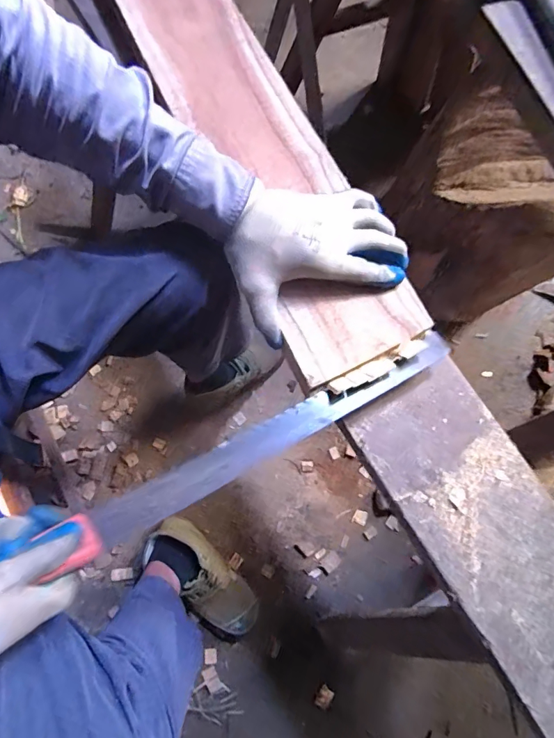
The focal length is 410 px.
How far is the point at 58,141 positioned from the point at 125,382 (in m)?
0.601

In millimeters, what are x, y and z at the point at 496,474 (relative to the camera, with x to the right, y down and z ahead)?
(204, 104, 422)

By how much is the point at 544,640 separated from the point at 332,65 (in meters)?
1.325

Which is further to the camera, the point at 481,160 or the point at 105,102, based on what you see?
the point at 481,160

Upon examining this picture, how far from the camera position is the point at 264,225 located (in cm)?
37.9

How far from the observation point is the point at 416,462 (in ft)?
1.368

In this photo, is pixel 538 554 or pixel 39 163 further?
pixel 39 163

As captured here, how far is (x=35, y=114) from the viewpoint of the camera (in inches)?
11.84

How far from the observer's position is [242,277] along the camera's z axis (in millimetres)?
382

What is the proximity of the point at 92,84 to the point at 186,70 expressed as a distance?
21.7cm

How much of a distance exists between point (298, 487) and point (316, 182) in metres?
0.590

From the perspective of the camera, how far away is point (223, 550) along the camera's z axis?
2.568ft

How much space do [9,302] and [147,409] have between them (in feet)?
1.599

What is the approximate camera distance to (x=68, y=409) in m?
0.825

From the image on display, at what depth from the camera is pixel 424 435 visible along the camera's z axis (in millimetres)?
428

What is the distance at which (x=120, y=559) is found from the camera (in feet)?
2.488

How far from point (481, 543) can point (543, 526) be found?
63mm

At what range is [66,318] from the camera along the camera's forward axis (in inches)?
15.65

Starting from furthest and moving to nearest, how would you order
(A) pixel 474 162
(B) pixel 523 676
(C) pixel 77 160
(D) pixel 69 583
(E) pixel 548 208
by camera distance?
(A) pixel 474 162, (E) pixel 548 208, (B) pixel 523 676, (C) pixel 77 160, (D) pixel 69 583

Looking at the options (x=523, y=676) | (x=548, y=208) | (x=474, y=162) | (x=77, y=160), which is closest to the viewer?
(x=77, y=160)

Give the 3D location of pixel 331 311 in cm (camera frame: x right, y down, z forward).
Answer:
(4.8, -5.2, 41.1)

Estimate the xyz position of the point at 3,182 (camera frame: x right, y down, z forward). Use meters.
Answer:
(-0.676, -0.454, 0.956)
